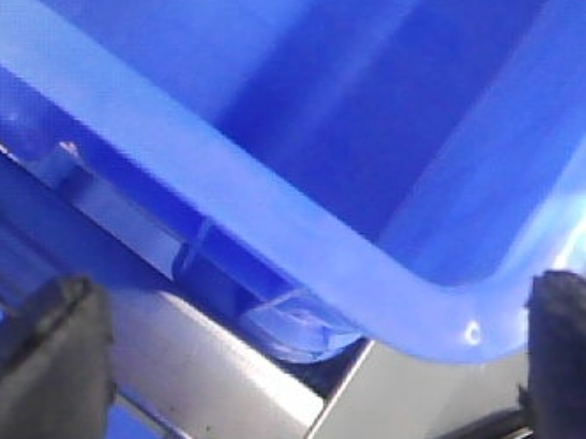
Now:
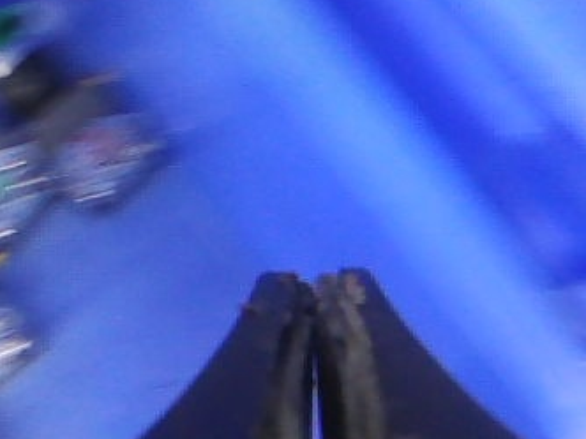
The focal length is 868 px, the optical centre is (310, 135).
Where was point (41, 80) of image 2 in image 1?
out of view
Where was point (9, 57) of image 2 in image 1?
out of view
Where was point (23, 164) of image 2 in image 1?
out of view
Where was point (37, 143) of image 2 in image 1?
out of view
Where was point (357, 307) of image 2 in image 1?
on the gripper
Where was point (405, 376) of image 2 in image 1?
on the gripper
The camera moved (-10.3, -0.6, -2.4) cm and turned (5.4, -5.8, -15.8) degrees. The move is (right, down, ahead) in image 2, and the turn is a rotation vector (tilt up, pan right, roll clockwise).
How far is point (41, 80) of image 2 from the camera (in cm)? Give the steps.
In image 1: out of view, so can't triangulate
Depth by eye ~ 29.0 cm
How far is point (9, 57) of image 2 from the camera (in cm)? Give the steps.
In image 1: out of view, so can't triangulate
Depth by eye ~ 28.8 cm
